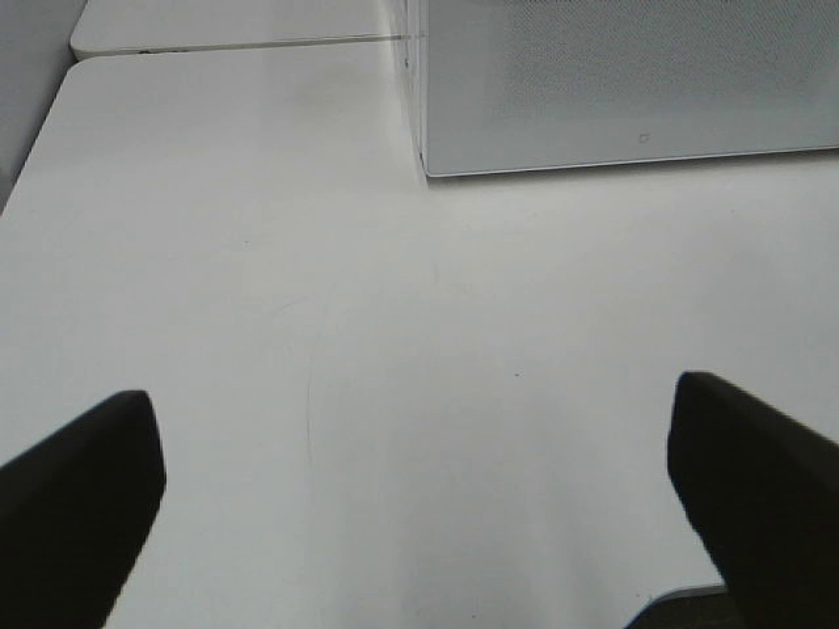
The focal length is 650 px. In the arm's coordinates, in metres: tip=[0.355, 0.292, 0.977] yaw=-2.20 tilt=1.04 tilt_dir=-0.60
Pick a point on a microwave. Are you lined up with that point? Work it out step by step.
Microwave: pixel (522, 84)
Going straight down, the gripper lands: below the image
Error right in the image ≈ 0.069 m
Error up in the image ≈ 0.343 m
Image right, in the arm's axes = (cos(yaw), sin(yaw)) = (cos(-2.20), sin(-2.20)) = (-0.589, -0.808)
Image up, in the arm's axes = (-sin(yaw), cos(yaw)) = (0.808, -0.589)
Move = error right * image right + error up * image up = 0.069 * (-0.589, -0.808) + 0.343 * (0.808, -0.589) = (0.237, -0.258) m
New position = tip + move = (0.355, 0.292) + (0.237, -0.258) = (0.592, 0.034) m
Distance to move = sqrt(0.237^2 + (-0.258)^2) = 0.350 m
Lined up (within 0.02 m)? 0.350 >= 0.02, so no
